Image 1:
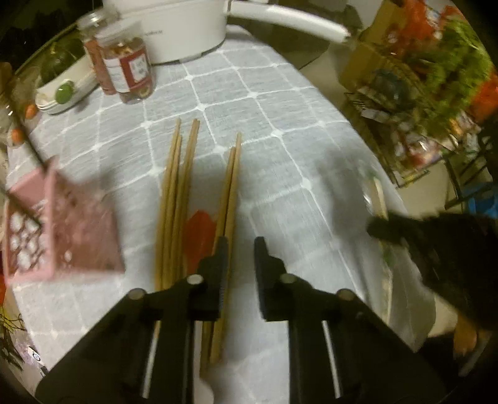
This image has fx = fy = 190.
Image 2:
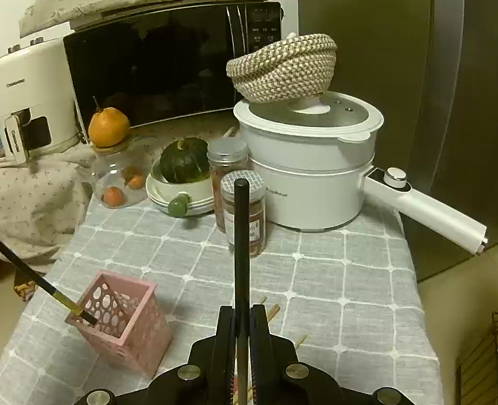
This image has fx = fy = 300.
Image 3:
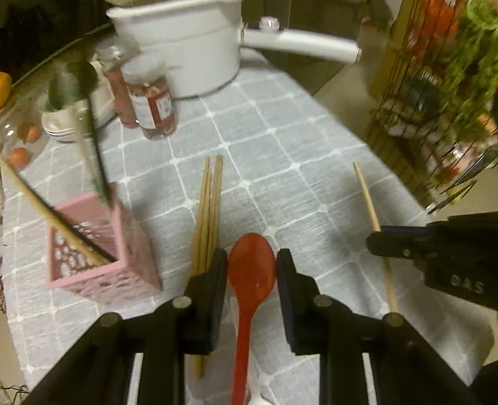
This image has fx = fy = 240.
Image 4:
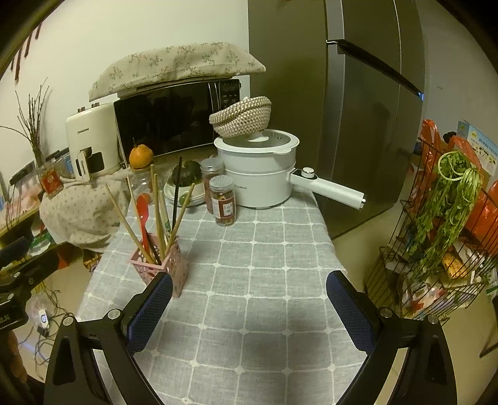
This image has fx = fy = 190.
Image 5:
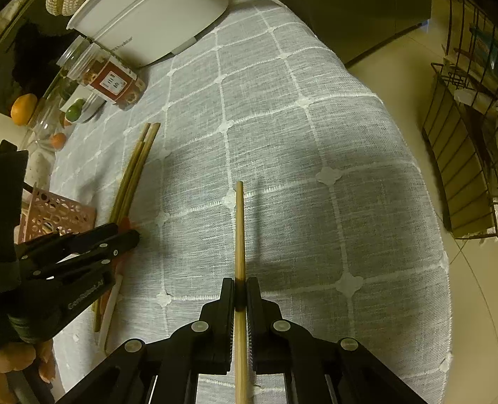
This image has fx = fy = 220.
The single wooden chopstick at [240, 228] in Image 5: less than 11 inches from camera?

Yes.

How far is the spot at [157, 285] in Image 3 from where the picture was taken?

Approximately 8.6 inches.

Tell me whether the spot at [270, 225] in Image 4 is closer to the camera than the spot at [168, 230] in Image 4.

No.

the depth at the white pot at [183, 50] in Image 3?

Roughly 11.4 inches from the viewpoint.

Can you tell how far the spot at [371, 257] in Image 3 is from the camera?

The spot at [371, 257] in Image 3 sits about 9.7 inches away.

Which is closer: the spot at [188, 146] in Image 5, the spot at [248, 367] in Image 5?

Going with the spot at [248, 367] in Image 5.

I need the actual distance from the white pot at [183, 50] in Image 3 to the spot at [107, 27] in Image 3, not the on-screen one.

Close to 12.3 inches.

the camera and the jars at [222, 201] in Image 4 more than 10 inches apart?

Yes.

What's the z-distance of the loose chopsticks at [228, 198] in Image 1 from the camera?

7.1 inches from the camera.

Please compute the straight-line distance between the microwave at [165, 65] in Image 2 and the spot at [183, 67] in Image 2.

Around 1.4 inches.

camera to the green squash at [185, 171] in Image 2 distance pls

19.4 inches or so.

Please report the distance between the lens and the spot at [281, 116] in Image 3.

Roughly 14.2 inches.

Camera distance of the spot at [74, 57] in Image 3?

14.6 inches from the camera.

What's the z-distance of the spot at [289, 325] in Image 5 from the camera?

2.9 inches or so.

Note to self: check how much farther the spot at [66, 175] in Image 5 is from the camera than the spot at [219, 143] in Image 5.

by 5.2 inches

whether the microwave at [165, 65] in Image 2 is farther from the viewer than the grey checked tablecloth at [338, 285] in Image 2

Yes.

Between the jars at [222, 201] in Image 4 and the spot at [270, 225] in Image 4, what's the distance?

About 5.3 inches apart.

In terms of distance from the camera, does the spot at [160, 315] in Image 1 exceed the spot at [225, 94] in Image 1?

No.

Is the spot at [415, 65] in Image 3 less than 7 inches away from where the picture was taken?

No.

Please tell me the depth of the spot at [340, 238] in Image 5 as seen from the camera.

4.9 inches, roughly.

